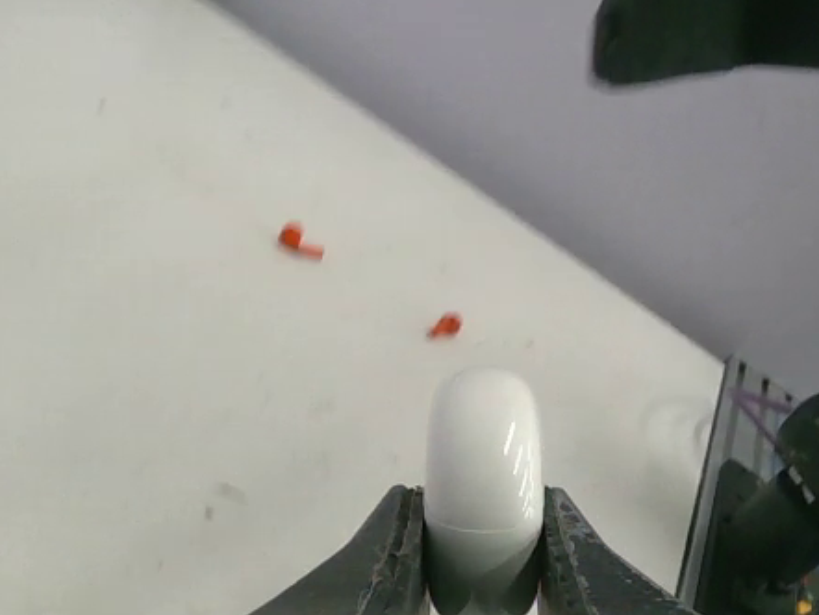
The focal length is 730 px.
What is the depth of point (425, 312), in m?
0.533
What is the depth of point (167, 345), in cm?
38.8
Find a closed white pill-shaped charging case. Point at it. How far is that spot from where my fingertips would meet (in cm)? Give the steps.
Where the fingertips would meet: at (486, 503), depth ≈ 14.9 cm
Closed white pill-shaped charging case: at (484, 464), depth ≈ 12.1 cm
Ahead = object depth - fingertip depth = 12.1 - 14.9 = -2.8 cm
Right of the fingertips ≈ 0.0 cm
Down from the fingertips ≈ -1.0 cm
Distance = sqrt(ahead^2 + right^2 + down^2) = sqrt((-2.8)^2 + 0.0^2 + (-1.0)^2) = 3.0 cm
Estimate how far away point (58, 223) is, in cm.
41.3
